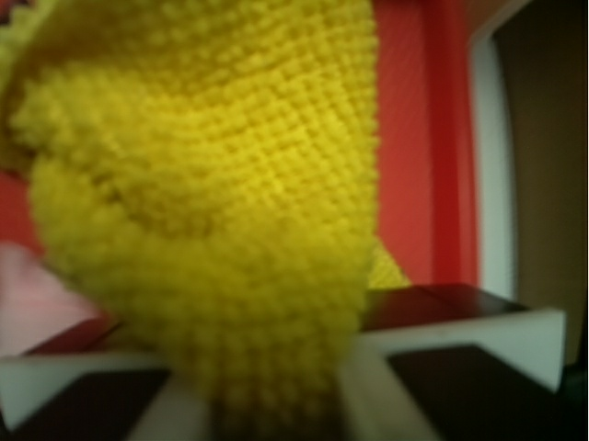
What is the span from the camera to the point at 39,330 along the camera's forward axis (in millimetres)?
120

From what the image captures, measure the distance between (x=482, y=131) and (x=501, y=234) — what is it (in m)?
0.064

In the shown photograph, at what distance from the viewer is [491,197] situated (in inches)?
7.04

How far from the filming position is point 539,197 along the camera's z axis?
6.37 inches

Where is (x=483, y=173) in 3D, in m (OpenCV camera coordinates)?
(0.125, -0.032, 0.179)

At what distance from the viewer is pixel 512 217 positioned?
0.579 feet

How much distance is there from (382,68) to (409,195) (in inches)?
2.89

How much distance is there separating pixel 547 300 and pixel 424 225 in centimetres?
8.2

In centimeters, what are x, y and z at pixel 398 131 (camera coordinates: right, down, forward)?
(6.7, -5.2, 16.8)

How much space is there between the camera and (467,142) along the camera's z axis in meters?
0.152

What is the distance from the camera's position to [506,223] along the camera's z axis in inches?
6.99

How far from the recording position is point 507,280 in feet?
0.577

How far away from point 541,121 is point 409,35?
0.297ft

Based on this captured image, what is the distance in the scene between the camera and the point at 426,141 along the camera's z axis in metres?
0.170

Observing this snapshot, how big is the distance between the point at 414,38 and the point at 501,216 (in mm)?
119

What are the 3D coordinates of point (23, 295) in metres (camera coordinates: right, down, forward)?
(-0.111, 0.031, 0.123)

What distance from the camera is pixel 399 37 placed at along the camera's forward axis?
0.556 feet

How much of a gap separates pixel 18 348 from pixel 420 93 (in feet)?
0.780
